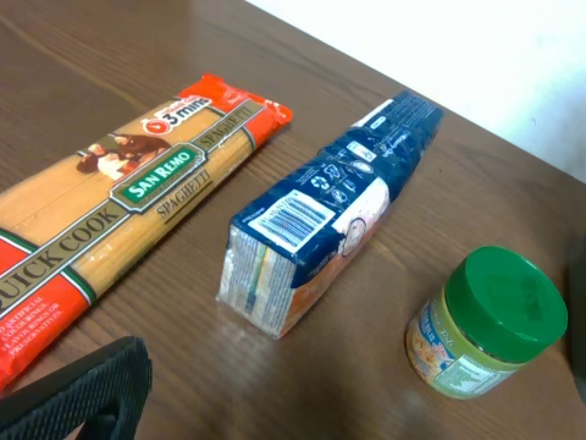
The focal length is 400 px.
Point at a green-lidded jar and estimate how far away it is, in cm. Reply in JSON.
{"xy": [482, 328], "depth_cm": 21.5}
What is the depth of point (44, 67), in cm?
36.2
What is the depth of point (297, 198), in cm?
23.7
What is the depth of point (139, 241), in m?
0.244
